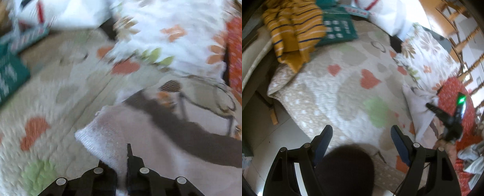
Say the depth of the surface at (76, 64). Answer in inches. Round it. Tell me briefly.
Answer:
From the lens, the surface at (76, 64) is about 15 inches away.
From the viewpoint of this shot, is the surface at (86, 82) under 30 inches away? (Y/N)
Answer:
Y
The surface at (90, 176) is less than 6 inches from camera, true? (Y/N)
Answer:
Y
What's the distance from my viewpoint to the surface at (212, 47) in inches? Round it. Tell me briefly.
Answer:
The camera is separated from the surface at (212, 47) by 11 inches.
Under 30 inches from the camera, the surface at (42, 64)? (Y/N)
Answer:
Y
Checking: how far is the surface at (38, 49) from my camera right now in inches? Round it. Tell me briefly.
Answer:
In camera coordinates, the surface at (38, 49) has a depth of 16 inches.
